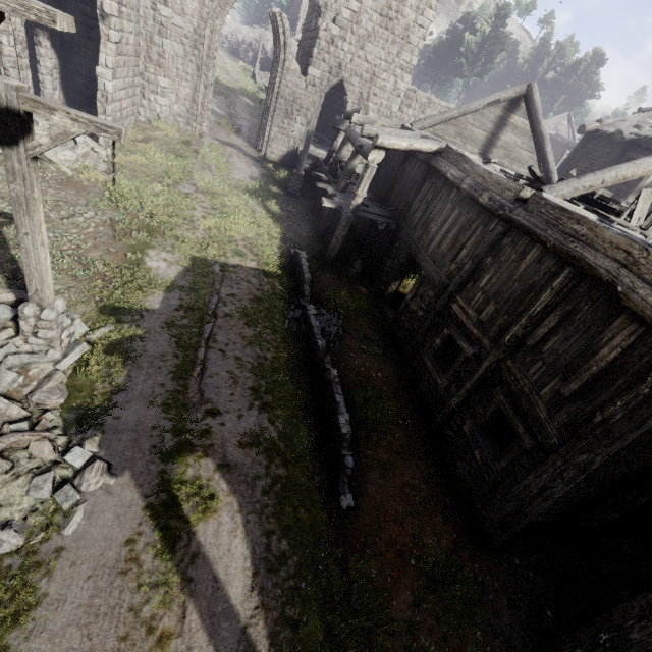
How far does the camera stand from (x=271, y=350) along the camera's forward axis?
8.87m

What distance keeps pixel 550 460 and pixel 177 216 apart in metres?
13.2

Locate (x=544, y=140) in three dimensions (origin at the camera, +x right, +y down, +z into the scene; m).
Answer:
(9.59, -8.16, 14.31)

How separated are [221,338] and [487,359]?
21.7 feet

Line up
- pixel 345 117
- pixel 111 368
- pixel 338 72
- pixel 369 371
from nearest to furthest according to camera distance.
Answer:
pixel 111 368 < pixel 369 371 < pixel 345 117 < pixel 338 72

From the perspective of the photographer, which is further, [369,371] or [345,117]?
[345,117]

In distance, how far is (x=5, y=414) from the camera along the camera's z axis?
5.35 metres

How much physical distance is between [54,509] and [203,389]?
3054 millimetres

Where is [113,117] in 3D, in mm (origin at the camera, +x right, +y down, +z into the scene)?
(-9275, -9097, 14234)

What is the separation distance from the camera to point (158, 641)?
427 centimetres

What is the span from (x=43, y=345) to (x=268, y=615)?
626cm

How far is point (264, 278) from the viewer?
11.2 m

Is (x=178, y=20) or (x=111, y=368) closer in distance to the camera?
(x=111, y=368)

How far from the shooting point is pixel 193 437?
6422mm

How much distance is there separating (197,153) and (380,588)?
19375 millimetres

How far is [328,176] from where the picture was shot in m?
14.5

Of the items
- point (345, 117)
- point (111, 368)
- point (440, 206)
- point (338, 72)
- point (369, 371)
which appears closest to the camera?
point (111, 368)

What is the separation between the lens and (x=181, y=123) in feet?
61.7

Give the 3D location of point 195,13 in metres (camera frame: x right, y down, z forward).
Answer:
(-6.50, -15.50, 16.19)

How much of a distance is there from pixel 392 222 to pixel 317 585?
38.3 feet

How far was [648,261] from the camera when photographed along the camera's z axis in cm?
525

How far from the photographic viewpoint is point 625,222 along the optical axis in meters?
9.15

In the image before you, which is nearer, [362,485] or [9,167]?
[9,167]
